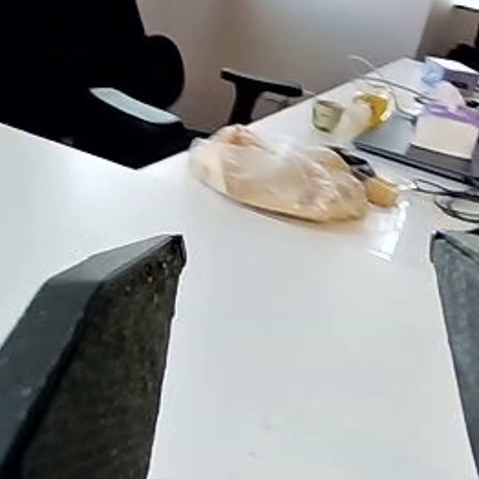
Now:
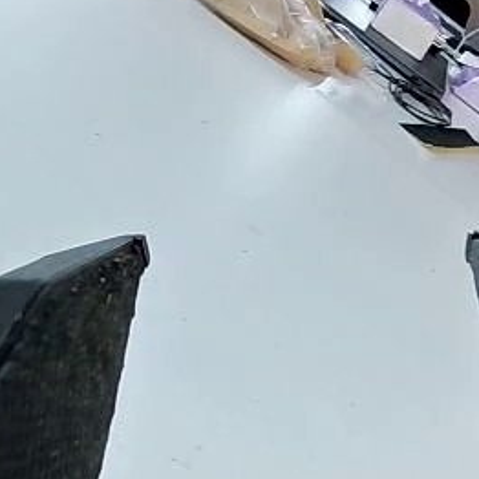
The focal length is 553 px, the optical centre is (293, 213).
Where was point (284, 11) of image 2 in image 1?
[303, 182]
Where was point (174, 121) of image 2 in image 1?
[200, 330]
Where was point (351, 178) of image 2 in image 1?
[386, 321]
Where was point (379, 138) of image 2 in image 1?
[422, 263]
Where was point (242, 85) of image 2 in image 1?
[269, 265]
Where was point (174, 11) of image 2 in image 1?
[206, 220]
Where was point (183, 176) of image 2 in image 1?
[206, 382]
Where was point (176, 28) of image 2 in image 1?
[207, 235]
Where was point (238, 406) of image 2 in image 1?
out of view
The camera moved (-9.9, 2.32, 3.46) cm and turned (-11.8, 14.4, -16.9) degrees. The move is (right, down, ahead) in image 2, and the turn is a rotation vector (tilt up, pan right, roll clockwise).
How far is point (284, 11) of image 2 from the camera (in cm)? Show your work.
In image 1: (303, 182)
Lens distortion: small
Corrected for the turn = (303, 182) rotated by (11.8, -14.4, 16.9) degrees = (188, 47)
Parallax in x = 188 - 284 = -96 px
Pixels from centre = 188 - 293 = -105 px
Depth = (focal length · move right - pixels from centre · move ahead) / parallax = (553 · (-9.9) - (-105) · 3.46) / (-96) = (-5474.7 - (-363.3)) / (-96) = -5111.4 / (-96) = 53.2 cm
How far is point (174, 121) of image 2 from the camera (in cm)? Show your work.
In image 1: (200, 330)
Lens distortion: small
Corrected for the turn = (200, 330) rotated by (11.8, -14.4, 16.9) degrees = (36, 165)
Parallax in x = 36 - 174 = -138 px
Pixels from centre = 36 - 293 = -257 px
Depth = (focal length · move right - pixels from centre · move ahead) / parallax = (553 · (-9.9) - (-257) · 3.46) / (-138) = (-5474.7 - (-889.22)) / (-138) = -4585.48 / (-138) = 33.2 cm
